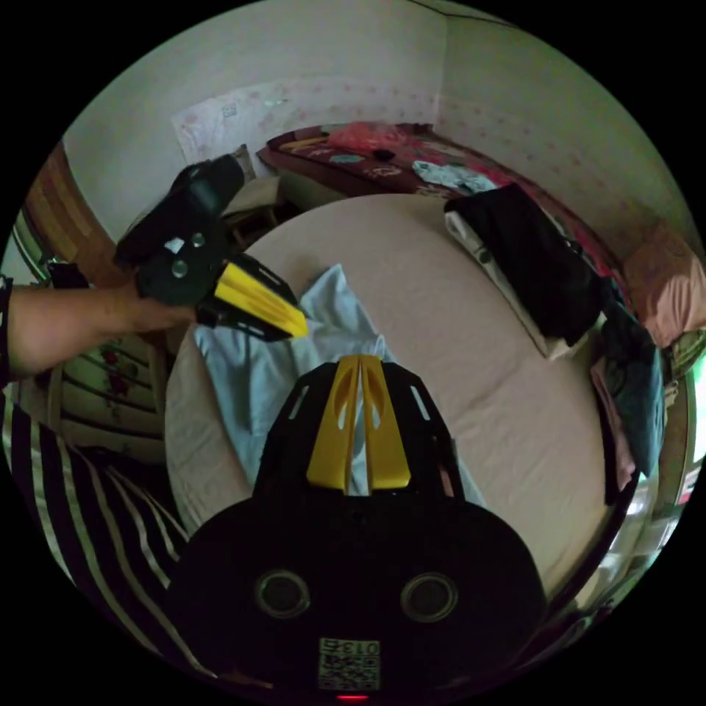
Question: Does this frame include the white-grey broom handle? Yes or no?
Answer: No

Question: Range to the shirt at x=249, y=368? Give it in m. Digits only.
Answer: 0.236

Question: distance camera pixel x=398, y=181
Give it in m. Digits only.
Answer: 0.570

